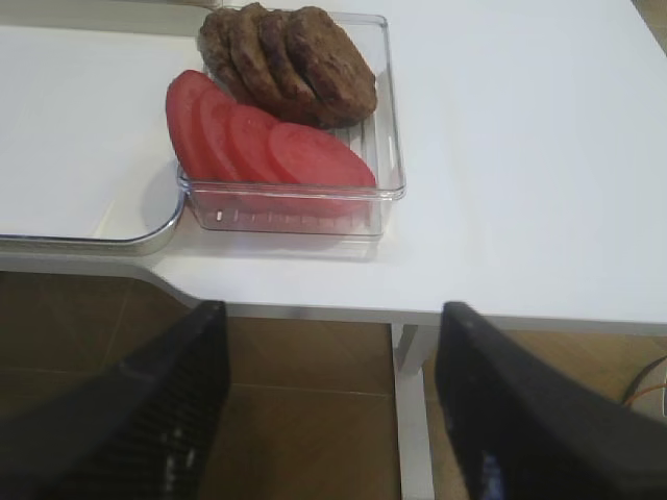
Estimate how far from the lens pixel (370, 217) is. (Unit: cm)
31.5 cm.
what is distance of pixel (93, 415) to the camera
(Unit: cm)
7.0 cm.
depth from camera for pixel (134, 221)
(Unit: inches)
12.9 in.
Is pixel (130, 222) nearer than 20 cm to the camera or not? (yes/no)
No.
